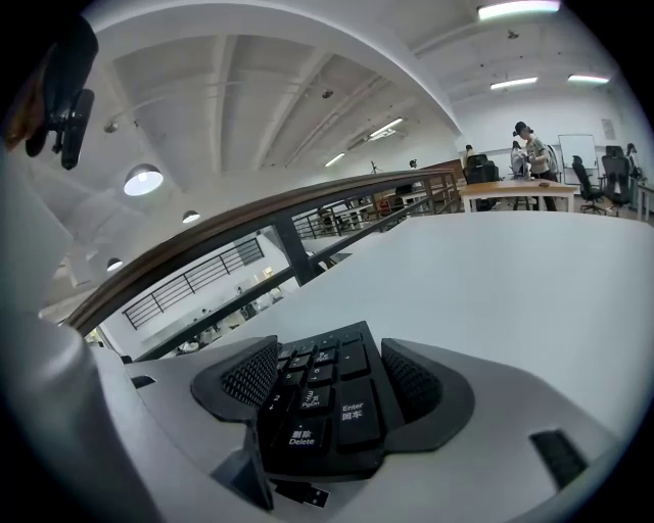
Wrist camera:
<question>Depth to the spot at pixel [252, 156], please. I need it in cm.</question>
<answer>Approx. 383.3 cm.</answer>
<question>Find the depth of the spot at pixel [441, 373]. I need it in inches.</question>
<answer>Approx. 1.7 in.</answer>
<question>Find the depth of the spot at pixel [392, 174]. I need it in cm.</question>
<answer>Approx. 71.0 cm.</answer>
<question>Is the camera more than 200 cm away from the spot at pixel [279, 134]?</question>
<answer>Yes.</answer>
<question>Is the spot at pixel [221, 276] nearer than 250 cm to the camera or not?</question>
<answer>No.</answer>
